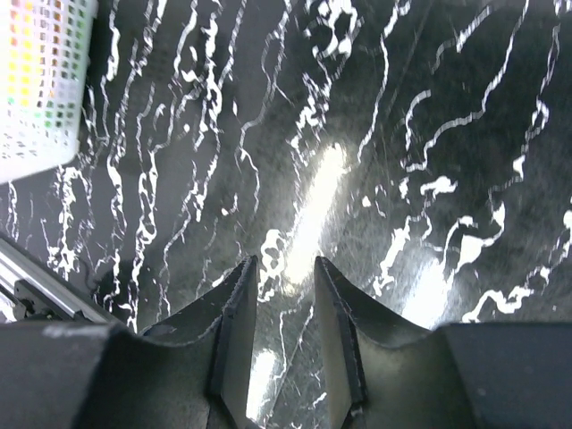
Q: Determine the axial distance between the fingertips and the basket at x=45, y=33. Report lengths in mm. No need to be exact. Use a full sentence.
A: Counting only the direction the gripper points, the basket at x=45, y=33 is ahead of the jaw tips by 271 mm.
Q: Does the end effector need a leftward or rightward shift to align with the basket at x=45, y=33? Use a full sentence.
A: With respect to the fingers, the basket at x=45, y=33 is located on the left.
